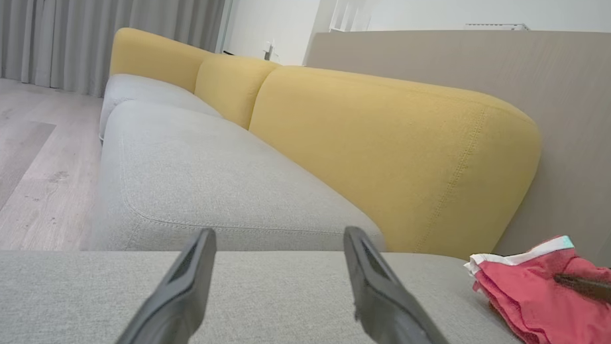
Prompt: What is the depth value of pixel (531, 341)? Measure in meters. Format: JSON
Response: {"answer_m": 0.35}

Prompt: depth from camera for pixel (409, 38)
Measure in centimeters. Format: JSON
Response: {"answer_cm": 128}

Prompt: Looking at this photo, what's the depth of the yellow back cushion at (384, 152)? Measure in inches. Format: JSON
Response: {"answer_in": 33}

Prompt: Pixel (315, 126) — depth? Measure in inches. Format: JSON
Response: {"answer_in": 44}

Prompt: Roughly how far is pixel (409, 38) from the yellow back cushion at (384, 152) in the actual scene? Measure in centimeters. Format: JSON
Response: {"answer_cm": 64}

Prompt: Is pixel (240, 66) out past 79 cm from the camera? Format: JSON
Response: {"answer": true}

